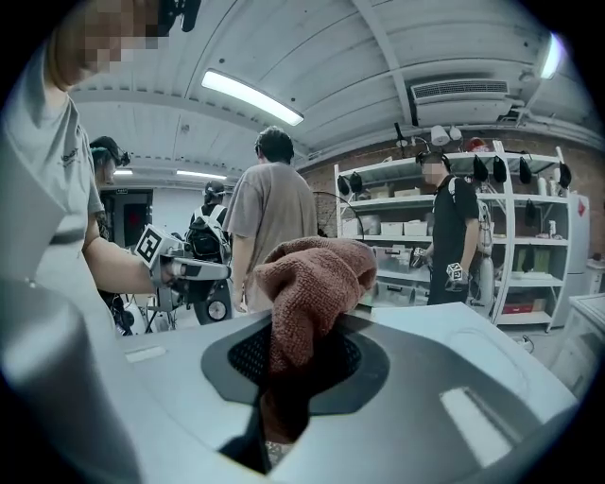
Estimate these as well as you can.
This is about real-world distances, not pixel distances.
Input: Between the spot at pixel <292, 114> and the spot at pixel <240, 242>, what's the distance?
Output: 1.66 metres
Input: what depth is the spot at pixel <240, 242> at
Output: 0.55 metres
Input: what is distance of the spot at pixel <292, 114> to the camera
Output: 1.34 metres
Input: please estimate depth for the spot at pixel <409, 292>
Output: 1.30 metres
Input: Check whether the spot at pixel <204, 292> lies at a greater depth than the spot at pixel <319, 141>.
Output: No
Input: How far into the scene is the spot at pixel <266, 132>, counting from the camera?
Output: 0.63 metres
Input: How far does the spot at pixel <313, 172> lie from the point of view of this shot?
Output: 2.77 metres
